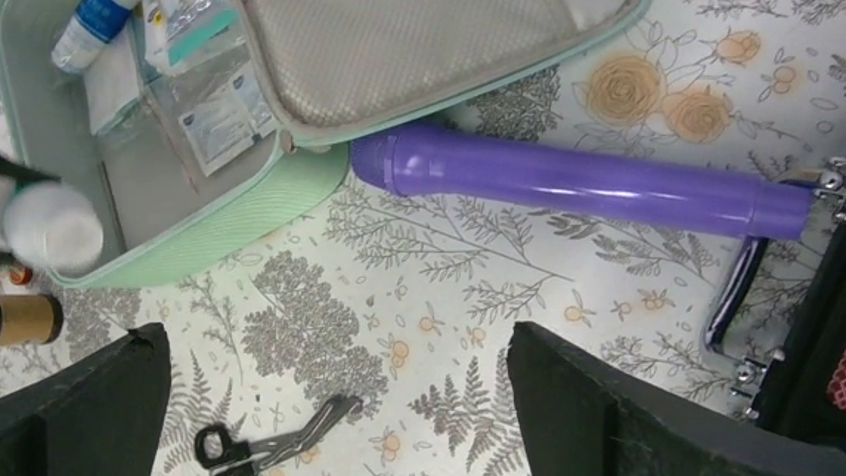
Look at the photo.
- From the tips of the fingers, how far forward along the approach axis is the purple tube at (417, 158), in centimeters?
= 19.2
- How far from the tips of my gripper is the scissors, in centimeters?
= 34.8
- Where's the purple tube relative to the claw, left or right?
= right
